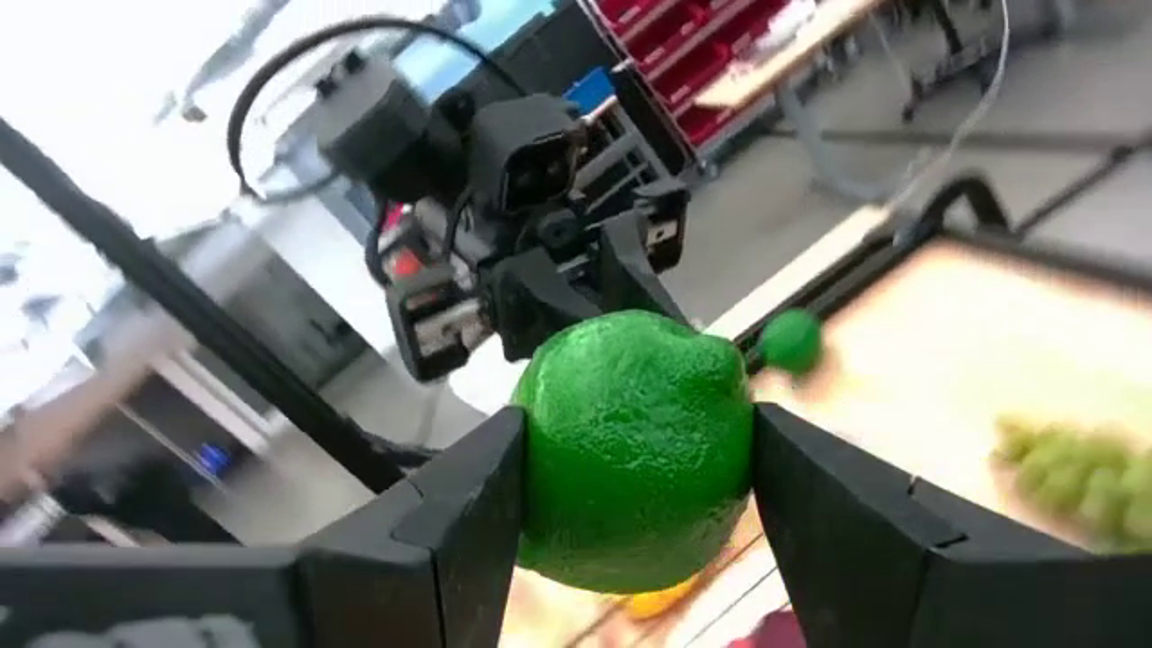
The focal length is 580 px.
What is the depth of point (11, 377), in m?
4.252
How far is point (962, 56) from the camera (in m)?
2.818
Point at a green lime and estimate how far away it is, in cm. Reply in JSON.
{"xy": [634, 449], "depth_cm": 9.4}
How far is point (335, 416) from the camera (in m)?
0.707
